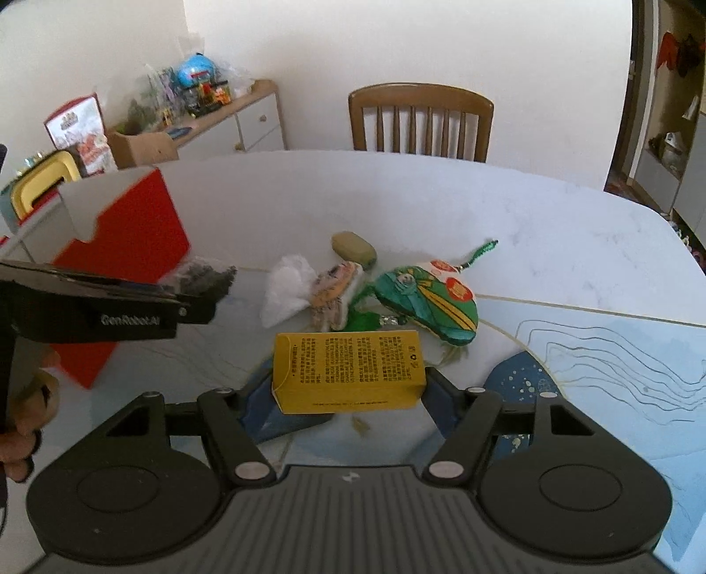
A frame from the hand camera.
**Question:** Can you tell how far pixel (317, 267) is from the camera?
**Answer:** approx. 0.311 m

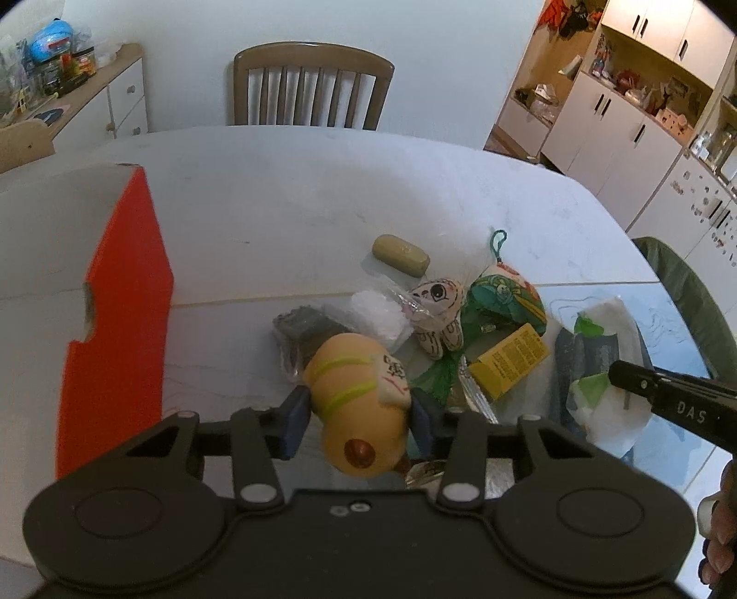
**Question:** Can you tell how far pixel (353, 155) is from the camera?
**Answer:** approx. 0.403 m

